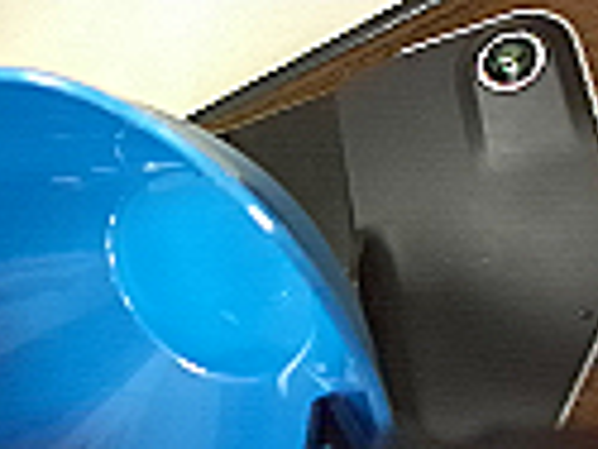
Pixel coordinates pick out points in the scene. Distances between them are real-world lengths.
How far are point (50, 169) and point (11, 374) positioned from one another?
0.276 ft

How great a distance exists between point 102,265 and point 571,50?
427mm

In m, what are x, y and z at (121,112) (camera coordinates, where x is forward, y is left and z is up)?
(0.097, 0.040, 0.026)

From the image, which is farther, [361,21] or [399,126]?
[361,21]

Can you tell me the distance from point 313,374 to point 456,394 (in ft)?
0.950

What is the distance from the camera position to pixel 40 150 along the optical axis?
0.146 meters

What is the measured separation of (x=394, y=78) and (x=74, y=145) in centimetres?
38.8

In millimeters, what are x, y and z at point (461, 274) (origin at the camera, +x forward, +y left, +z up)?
(413, -152, -47)

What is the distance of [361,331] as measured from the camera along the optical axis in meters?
0.105

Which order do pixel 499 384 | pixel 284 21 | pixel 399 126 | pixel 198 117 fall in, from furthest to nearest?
pixel 198 117, pixel 284 21, pixel 399 126, pixel 499 384

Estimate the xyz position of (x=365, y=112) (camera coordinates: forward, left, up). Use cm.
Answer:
(47.6, -7.3, 12.3)

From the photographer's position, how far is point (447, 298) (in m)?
0.415

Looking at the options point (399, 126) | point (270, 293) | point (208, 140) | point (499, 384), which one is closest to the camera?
point (208, 140)

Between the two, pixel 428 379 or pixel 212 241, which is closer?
pixel 212 241

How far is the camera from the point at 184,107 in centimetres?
87.5

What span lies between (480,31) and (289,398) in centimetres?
40.8

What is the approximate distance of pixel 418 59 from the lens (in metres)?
0.458

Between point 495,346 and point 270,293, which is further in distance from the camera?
point 495,346

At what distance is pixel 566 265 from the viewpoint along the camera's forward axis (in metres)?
0.375

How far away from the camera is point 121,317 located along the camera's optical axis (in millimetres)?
194

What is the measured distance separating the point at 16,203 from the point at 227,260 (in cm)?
8.3

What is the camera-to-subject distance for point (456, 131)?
431mm

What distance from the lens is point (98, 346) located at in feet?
0.610
